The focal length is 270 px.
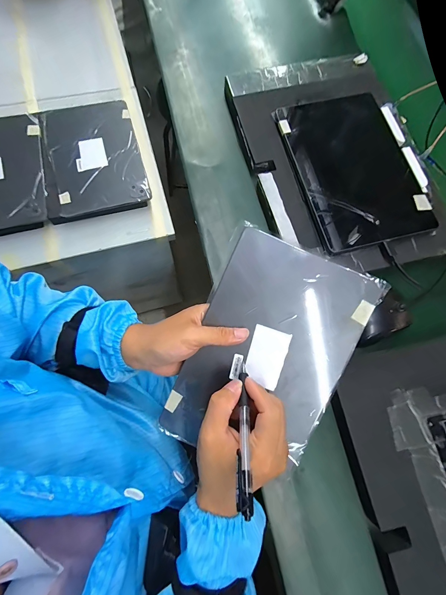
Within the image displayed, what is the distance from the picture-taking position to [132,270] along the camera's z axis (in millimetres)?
665

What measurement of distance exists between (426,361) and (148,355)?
0.350 metres

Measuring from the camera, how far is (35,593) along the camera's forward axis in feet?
0.582

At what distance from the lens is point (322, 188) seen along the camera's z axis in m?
0.392

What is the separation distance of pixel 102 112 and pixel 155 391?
582 millimetres

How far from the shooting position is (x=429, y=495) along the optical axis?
0.307 meters

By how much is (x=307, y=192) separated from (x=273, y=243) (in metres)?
0.147

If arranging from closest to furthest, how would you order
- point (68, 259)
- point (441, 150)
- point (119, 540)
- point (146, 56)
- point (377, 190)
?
point (119, 540) → point (377, 190) → point (68, 259) → point (441, 150) → point (146, 56)

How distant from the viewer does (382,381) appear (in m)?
0.340

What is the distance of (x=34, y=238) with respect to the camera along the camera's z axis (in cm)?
50.2

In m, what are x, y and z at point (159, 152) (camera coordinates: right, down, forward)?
(-0.324, -0.734, 1.336)

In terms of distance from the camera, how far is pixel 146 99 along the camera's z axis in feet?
4.060

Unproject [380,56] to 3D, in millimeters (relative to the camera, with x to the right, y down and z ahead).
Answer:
(446, -687, 764)

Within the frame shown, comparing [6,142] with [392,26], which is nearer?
[6,142]

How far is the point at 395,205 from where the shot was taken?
0.383 metres

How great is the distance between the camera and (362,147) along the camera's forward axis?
0.407 meters

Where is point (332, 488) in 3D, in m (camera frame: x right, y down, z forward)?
(0.130, 0.230, 0.324)

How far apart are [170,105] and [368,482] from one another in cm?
63.5

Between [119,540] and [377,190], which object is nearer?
[119,540]

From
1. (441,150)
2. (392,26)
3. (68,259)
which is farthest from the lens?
(392,26)

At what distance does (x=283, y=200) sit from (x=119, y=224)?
0.323 meters

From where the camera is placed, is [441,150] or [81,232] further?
[441,150]

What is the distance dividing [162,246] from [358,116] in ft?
1.370
